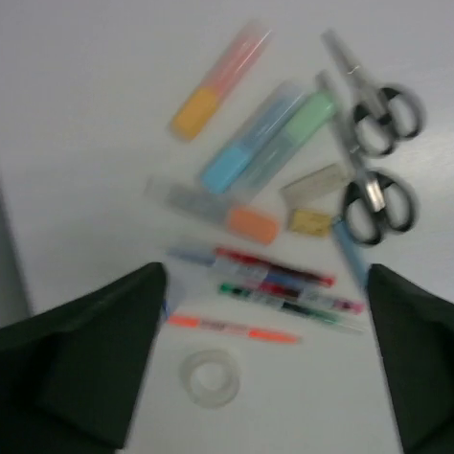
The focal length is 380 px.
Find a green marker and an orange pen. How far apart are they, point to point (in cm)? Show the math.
Green marker: at (316, 111), depth ≈ 30.8 cm
Orange pen: at (177, 320), depth ≈ 35.4 cm
Gap across the image ≈ 22.3 cm
Depth gap = 35.4 - 30.8 = 4.6 cm
Distance = sqrt(gap across the image^2 + depth gap^2) = sqrt(22.3^2 + 4.6^2) = 22.8 cm
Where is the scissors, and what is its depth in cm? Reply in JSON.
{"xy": [375, 100], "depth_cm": 32.0}
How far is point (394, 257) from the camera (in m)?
0.34
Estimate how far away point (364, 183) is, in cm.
32.9
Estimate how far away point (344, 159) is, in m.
0.33
